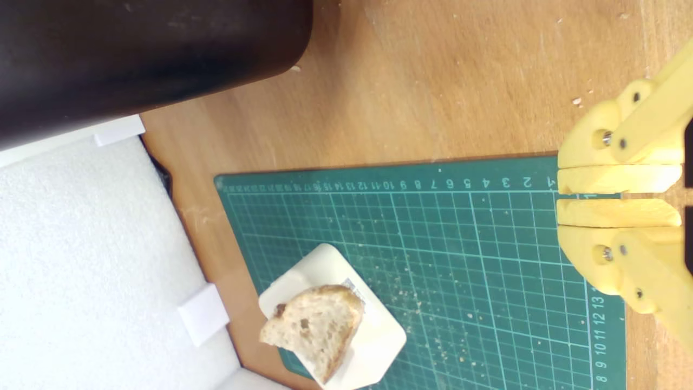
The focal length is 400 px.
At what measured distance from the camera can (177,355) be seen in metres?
0.62

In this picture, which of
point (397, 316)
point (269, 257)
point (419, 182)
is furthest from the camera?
point (269, 257)

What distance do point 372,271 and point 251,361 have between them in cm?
38.2

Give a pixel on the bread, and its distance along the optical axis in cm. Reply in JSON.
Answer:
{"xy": [317, 324], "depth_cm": 37.5}

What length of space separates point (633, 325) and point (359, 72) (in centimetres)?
27.6

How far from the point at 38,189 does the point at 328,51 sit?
405 mm

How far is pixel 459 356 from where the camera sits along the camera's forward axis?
0.39 m

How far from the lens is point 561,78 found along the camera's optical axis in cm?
24.8

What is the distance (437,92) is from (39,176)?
1.589 feet

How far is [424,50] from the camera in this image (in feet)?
0.96

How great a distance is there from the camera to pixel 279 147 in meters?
0.43

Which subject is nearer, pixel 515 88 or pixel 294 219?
pixel 515 88

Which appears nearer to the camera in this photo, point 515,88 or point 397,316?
point 515,88

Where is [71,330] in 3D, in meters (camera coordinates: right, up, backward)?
(-0.337, -0.165, -0.512)

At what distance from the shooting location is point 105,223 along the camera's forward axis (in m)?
0.55

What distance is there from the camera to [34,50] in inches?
6.48

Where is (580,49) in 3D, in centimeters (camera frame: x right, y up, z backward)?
(14.5, 9.0, -23.6)

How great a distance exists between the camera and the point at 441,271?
1.185 ft
